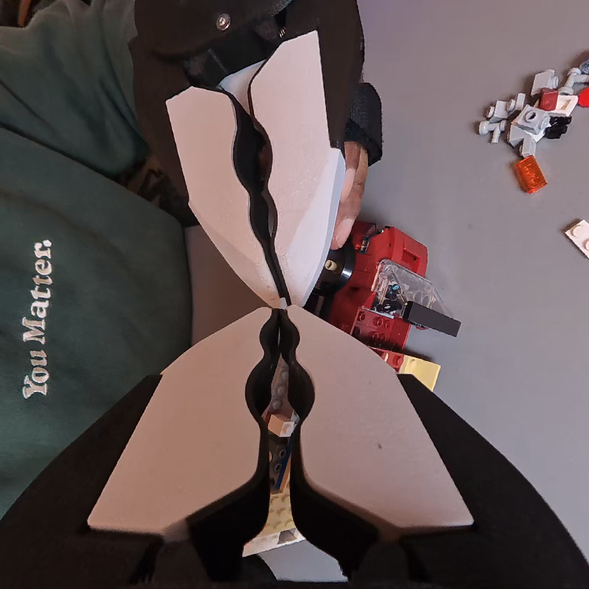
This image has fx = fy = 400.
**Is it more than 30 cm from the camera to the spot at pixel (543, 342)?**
No

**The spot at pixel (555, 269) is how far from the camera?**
The estimated depth of the spot at pixel (555, 269) from the camera is 18.4 cm.

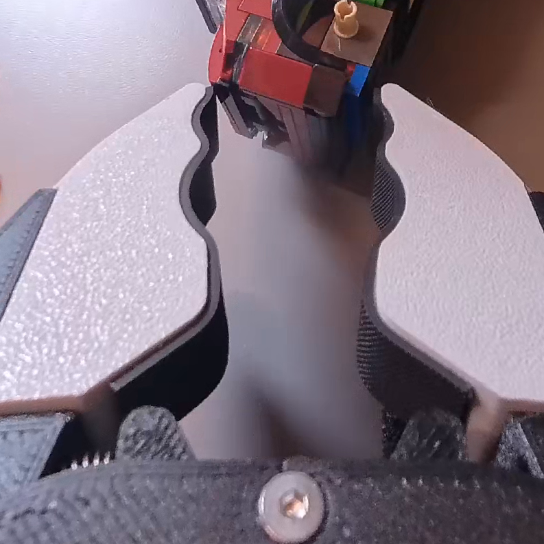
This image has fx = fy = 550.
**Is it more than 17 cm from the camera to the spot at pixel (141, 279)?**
No

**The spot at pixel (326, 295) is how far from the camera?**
The estimated depth of the spot at pixel (326, 295) from the camera is 16.0 cm.

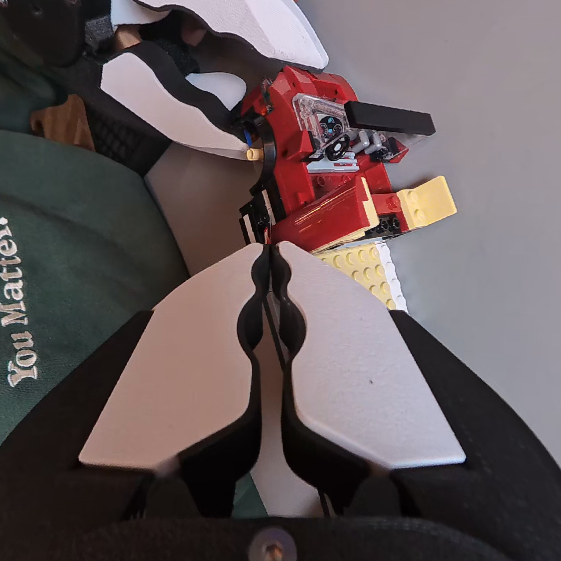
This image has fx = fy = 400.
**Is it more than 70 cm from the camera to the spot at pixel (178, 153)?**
No

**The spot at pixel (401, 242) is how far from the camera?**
The estimated depth of the spot at pixel (401, 242) from the camera is 18.3 cm.

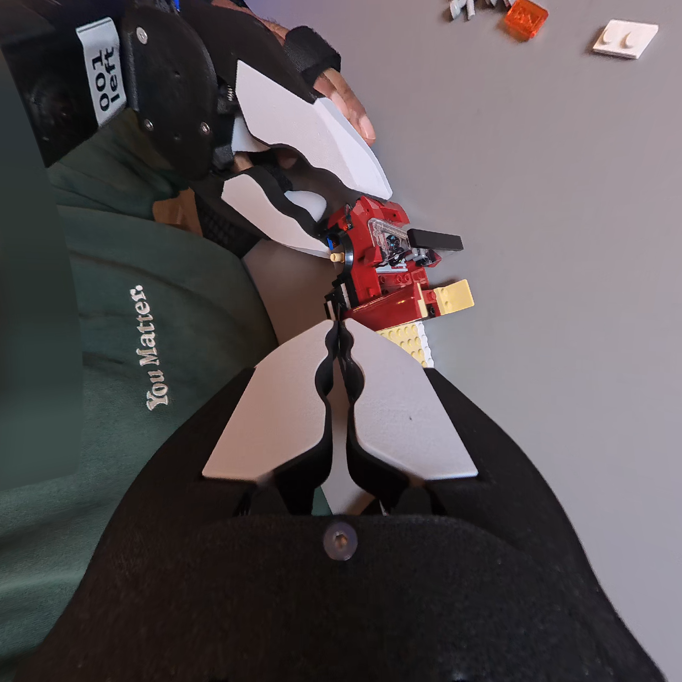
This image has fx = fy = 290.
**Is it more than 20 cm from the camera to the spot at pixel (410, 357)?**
No

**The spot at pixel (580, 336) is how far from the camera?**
The estimated depth of the spot at pixel (580, 336) from the camera is 13.5 cm.

